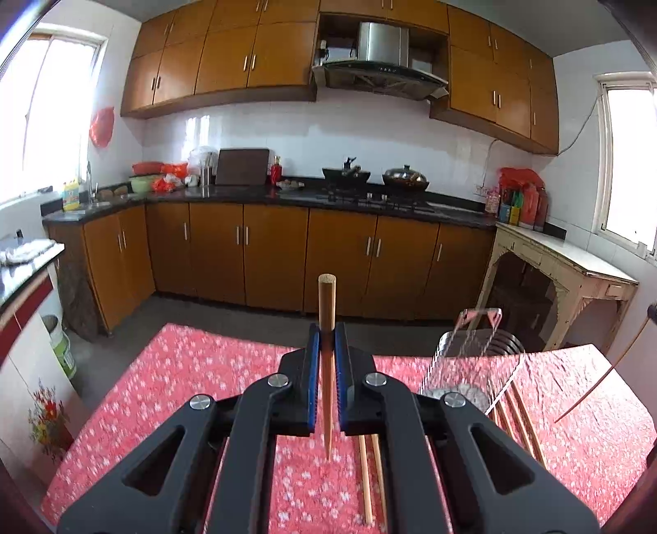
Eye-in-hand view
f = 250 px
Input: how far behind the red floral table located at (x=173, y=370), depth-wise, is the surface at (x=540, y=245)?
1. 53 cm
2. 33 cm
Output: 1. 53 cm
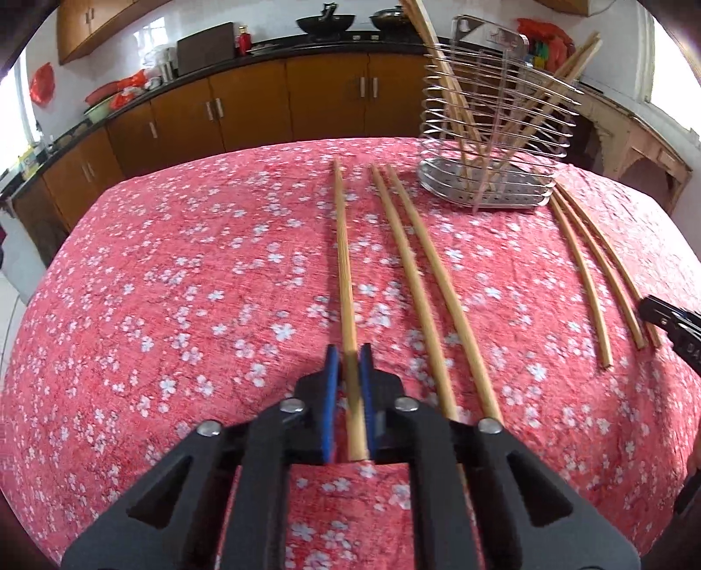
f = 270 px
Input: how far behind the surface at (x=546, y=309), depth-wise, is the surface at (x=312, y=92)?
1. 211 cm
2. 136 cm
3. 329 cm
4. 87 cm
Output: 4. 87 cm
